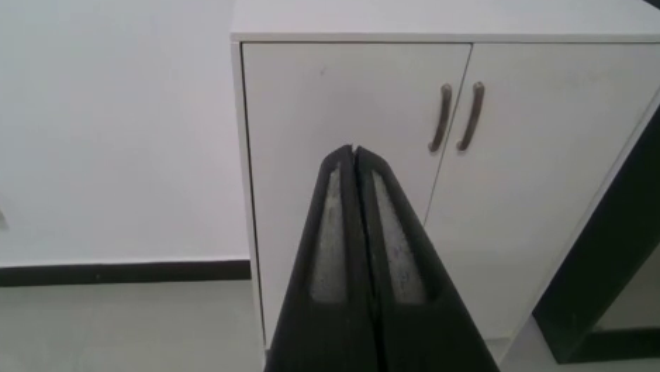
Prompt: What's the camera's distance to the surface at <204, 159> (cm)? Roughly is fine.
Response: about 91 cm

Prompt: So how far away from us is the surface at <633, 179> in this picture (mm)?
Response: about 803 mm

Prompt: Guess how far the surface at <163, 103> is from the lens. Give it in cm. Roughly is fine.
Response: about 82 cm

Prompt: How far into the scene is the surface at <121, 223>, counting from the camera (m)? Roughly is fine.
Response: about 1.01 m

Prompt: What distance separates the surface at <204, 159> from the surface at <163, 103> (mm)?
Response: about 142 mm

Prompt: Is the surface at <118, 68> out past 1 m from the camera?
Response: no

